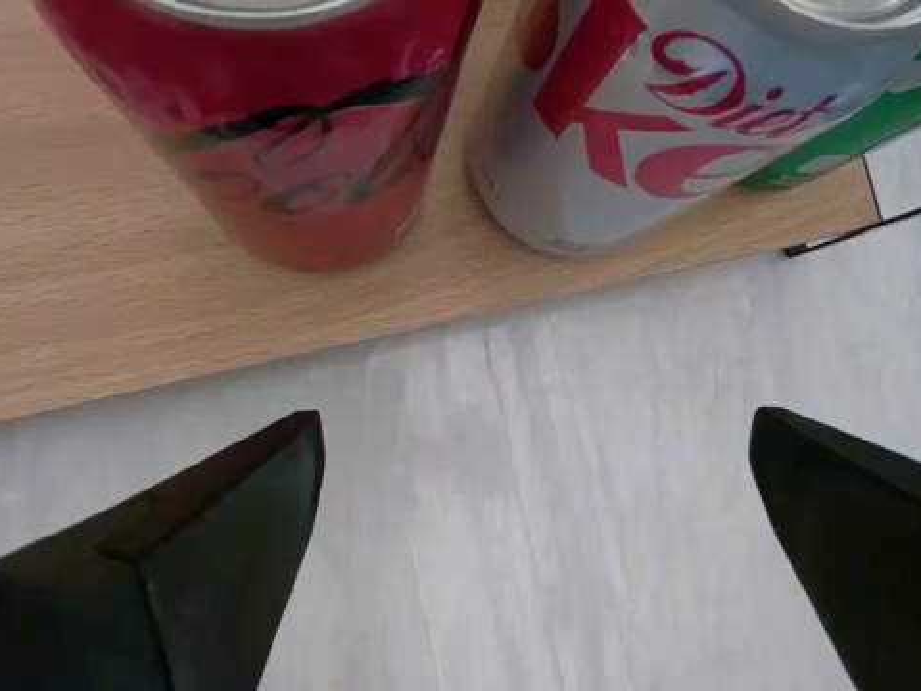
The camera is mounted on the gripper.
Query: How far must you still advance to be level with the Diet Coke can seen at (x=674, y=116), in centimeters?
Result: 1.7 centimeters
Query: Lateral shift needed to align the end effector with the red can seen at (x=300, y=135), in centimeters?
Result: 3.7 centimeters left
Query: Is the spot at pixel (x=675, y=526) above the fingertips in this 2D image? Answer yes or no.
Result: no
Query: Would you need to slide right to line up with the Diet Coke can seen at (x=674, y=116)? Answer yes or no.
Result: yes
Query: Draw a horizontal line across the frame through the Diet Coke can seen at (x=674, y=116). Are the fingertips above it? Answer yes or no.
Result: no
